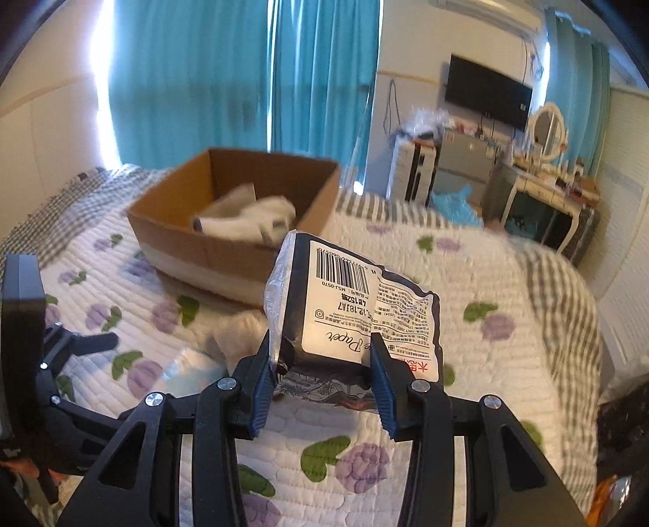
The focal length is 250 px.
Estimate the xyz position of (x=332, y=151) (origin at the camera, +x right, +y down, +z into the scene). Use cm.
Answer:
(7.6, -105.5, 201.6)

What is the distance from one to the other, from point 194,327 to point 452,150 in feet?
5.632

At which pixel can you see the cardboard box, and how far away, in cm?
(227, 260), 21.5 cm

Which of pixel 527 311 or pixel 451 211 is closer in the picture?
pixel 527 311

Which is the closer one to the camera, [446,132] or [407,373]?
[407,373]

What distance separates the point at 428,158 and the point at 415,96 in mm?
604

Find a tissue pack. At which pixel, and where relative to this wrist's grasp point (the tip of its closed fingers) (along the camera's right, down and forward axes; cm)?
[349, 300], offset (1.0, -2.4, -1.7)

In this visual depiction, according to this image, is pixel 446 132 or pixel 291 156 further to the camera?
pixel 446 132

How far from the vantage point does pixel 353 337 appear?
10.2cm

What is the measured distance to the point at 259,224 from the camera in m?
0.273

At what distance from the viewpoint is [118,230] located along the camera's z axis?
0.355m

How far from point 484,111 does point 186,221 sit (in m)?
2.073

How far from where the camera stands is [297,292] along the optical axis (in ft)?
0.347

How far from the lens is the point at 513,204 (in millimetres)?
1396

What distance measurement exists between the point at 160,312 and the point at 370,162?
203.2cm

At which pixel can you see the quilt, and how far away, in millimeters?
(507, 284), 258 millimeters

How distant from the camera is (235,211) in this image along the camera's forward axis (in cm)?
29.5

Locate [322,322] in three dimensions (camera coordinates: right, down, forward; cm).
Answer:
(-0.1, 2.1, 10.1)

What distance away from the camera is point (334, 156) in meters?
2.036

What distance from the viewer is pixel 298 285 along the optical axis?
0.108m
